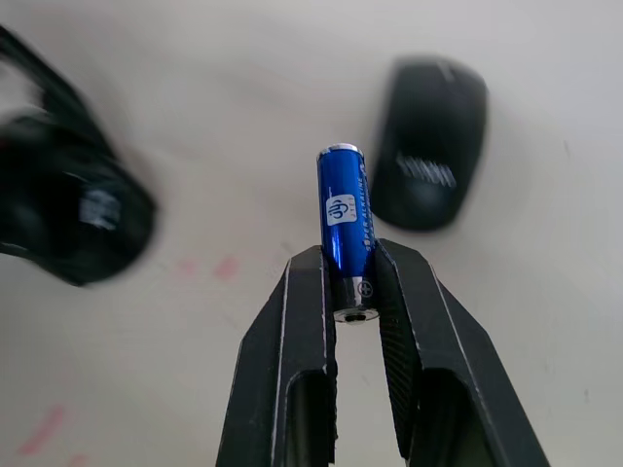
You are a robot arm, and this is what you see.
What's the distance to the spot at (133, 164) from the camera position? The distance from the camera to the spot at (133, 164) is 20.5 cm.
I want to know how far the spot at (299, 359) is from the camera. In this image, the depth of the spot at (299, 359) is roughly 6.0 cm.
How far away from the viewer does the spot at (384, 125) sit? Along the camera's viewing axis, the spot at (384, 125) is 20.1 cm out.
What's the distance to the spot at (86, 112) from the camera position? The spot at (86, 112) has a depth from the camera of 19.5 cm.
